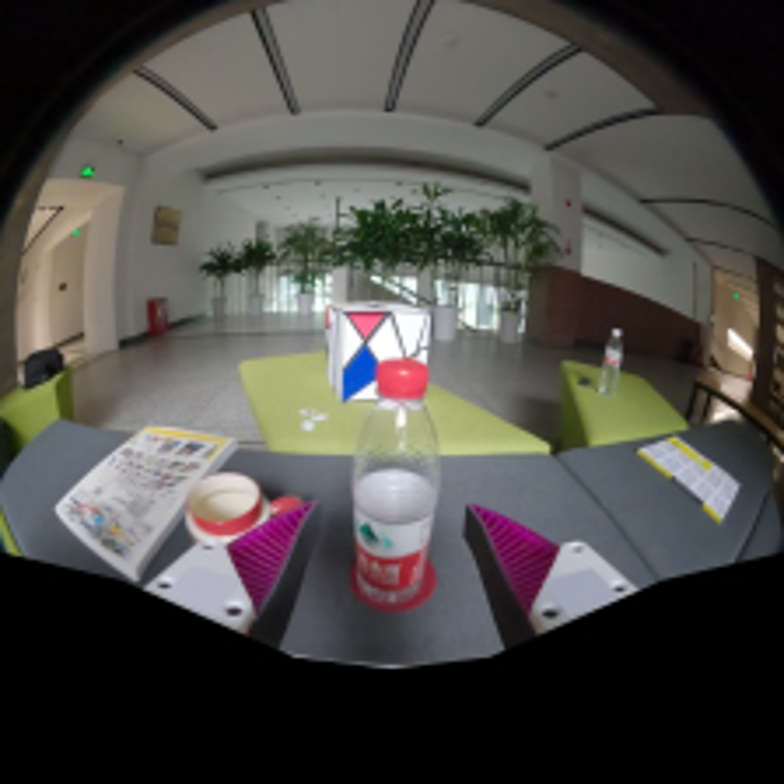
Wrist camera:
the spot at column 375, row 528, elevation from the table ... 11.4 cm.
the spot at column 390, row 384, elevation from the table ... 21.8 cm.
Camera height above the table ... 27.8 cm.
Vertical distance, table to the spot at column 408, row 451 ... 17.8 cm.
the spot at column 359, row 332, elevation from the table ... 16.8 cm.
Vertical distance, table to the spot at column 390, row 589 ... 3.4 cm.
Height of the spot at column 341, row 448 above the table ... 0.0 cm.
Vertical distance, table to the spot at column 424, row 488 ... 15.1 cm.
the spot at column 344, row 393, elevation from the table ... 2.8 cm.
